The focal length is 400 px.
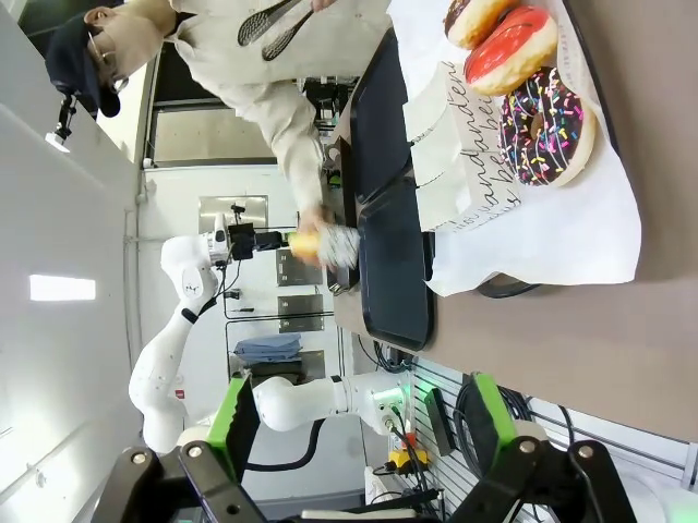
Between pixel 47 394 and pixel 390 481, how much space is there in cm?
224.7

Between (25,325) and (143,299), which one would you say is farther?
(143,299)

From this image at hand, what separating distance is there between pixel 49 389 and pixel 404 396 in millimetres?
2357

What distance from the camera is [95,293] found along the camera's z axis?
2705 millimetres

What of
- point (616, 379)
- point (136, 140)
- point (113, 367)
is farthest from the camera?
point (136, 140)

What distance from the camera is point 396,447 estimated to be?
3.318 feet

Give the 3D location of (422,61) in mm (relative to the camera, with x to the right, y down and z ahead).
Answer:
(93, -264, 449)

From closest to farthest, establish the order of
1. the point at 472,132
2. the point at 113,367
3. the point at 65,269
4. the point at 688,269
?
the point at 688,269 < the point at 472,132 < the point at 65,269 < the point at 113,367

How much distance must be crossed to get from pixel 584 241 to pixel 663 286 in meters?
0.07

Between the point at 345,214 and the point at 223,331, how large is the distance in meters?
3.05

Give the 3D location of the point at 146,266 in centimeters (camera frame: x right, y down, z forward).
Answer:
(-200.4, -2.8, 354.9)

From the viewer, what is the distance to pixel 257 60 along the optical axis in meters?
0.71

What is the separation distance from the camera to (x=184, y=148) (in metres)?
3.65

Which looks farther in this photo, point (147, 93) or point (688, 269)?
point (147, 93)

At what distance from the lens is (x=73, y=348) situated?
2324 millimetres

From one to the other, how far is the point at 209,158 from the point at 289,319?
1.81 m

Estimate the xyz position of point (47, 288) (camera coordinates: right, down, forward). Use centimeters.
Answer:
(-202.6, 12.7, 209.7)

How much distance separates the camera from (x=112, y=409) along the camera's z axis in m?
2.71

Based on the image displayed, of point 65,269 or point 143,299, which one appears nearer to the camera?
point 65,269

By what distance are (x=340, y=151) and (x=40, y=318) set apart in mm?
2308

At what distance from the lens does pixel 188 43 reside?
675mm

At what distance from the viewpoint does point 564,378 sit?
29.8cm

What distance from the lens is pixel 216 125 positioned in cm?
371.5
